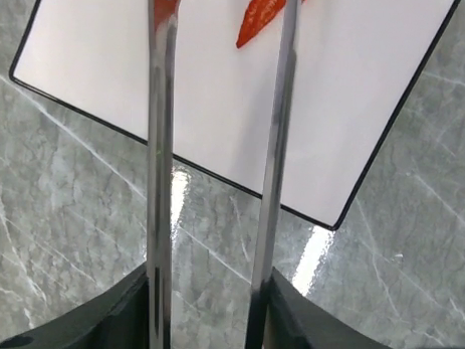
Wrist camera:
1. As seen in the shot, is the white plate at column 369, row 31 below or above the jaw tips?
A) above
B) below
A)
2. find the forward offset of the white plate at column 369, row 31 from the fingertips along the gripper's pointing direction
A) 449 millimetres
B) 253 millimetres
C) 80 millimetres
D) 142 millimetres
D)
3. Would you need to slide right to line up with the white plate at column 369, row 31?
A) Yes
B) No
A)
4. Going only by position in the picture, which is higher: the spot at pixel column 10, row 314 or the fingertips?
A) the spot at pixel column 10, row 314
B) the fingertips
B)
